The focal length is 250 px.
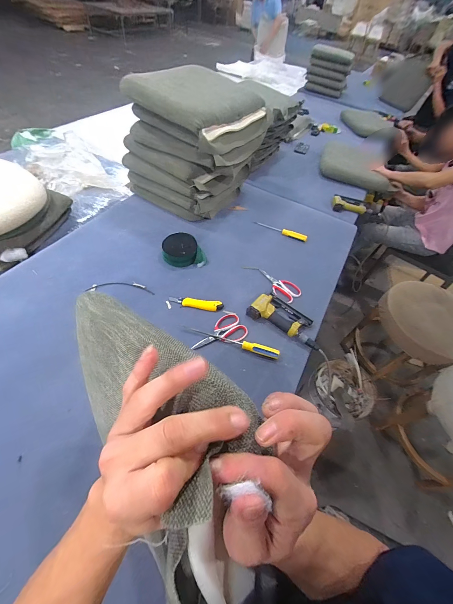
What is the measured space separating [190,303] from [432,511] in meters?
1.43

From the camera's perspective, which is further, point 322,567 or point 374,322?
point 374,322

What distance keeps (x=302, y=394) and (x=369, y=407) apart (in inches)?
11.58

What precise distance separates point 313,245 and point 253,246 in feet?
0.88

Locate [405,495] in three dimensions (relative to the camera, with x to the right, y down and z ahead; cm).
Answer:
(82.7, 89.7, 116.3)

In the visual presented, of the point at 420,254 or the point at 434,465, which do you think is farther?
the point at 420,254

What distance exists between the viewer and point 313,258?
105.7 centimetres

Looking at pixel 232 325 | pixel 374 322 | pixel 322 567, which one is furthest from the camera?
pixel 374 322

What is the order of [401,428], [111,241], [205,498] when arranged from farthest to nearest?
[401,428]
[111,241]
[205,498]

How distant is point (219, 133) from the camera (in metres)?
0.87

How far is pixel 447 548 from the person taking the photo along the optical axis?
41.82 inches

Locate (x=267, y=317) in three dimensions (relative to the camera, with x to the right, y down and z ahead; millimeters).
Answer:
(135, 51, 831)

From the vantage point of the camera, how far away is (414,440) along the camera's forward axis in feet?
3.99

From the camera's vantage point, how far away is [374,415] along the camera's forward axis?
1276 mm

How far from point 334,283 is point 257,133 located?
70.1 cm

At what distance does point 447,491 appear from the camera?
1.13m

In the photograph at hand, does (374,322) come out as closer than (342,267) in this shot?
No

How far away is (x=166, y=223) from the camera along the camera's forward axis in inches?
44.09

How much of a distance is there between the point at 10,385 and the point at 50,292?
12.46 inches

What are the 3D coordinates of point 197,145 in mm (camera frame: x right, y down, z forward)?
(-99, -529, 850)

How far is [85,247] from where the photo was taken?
3.036 feet

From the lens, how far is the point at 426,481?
45.96 inches

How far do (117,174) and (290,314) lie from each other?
1.36 meters
